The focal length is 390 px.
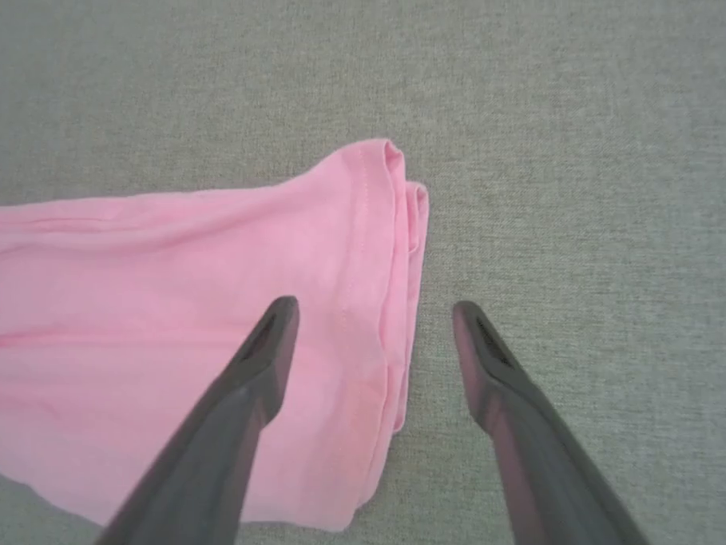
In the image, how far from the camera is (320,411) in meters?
0.146

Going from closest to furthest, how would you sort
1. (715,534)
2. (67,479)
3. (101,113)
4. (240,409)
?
(240,409), (715,534), (67,479), (101,113)

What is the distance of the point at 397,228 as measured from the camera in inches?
6.07

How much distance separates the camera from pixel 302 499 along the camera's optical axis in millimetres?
147

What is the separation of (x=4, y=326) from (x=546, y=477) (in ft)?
0.754

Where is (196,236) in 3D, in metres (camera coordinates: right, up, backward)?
(-0.072, 0.016, -0.171)

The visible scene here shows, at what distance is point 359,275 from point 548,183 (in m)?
0.084

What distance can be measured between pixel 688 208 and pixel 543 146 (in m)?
0.057

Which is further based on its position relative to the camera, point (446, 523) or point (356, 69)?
point (356, 69)

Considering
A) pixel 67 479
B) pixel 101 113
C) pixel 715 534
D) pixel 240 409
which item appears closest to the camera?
pixel 240 409

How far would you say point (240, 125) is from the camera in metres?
0.193

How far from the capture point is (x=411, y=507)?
0.145 m

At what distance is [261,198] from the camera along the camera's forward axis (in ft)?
0.551

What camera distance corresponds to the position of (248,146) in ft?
0.622

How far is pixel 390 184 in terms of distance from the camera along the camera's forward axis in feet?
0.509

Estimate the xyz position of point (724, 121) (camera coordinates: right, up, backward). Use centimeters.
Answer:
(14.2, 5.9, -15.0)

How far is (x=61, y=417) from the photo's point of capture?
16.7 cm

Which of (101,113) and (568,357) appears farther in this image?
(101,113)

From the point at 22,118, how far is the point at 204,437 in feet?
0.910

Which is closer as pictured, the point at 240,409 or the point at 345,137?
the point at 240,409

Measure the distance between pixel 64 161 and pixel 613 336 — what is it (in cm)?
28.1

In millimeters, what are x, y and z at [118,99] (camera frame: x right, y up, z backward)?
(-137, 97, -217)
